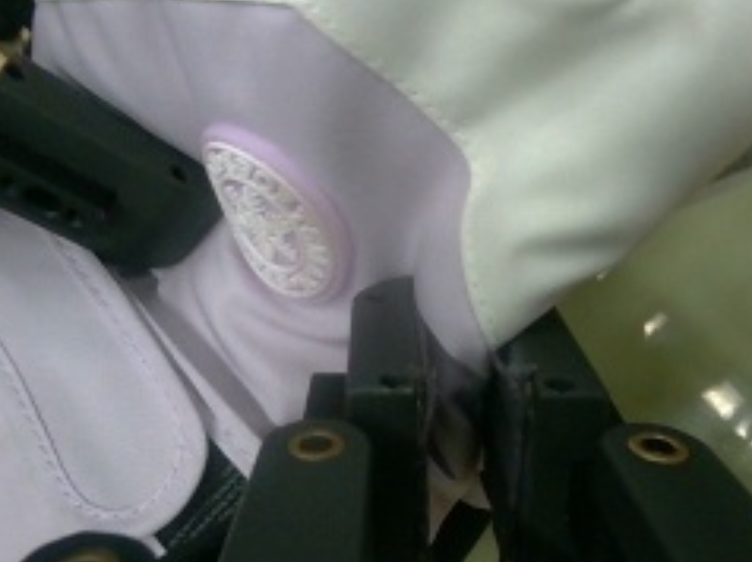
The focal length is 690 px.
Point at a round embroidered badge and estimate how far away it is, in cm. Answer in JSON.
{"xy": [279, 225], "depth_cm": 8.7}
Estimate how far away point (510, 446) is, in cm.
8.0
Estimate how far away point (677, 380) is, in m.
0.165
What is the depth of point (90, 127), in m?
0.103
